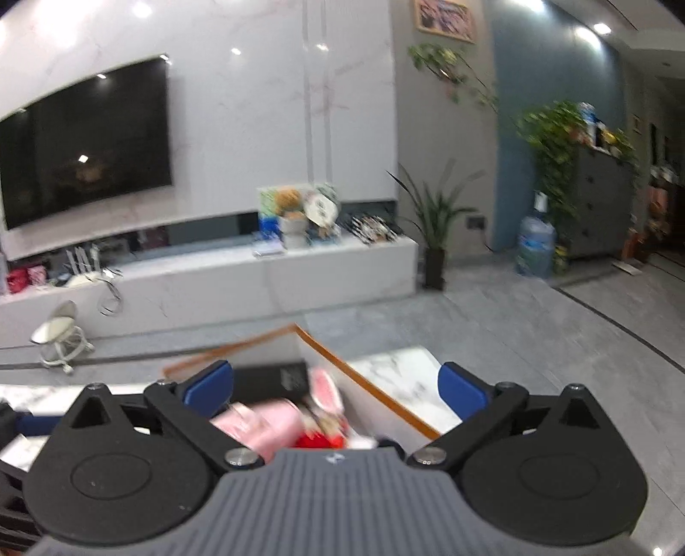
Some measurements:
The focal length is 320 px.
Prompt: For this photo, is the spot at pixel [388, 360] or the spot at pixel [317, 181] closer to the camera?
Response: the spot at pixel [388, 360]

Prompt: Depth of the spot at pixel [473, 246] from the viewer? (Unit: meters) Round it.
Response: about 2.1 m

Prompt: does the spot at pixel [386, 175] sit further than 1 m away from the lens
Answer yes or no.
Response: yes

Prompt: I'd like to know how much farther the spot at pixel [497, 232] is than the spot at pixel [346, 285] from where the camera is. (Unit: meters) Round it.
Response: about 0.5 m

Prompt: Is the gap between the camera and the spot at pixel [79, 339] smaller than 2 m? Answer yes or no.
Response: yes

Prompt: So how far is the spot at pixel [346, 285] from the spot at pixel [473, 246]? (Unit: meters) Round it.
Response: about 1.1 m

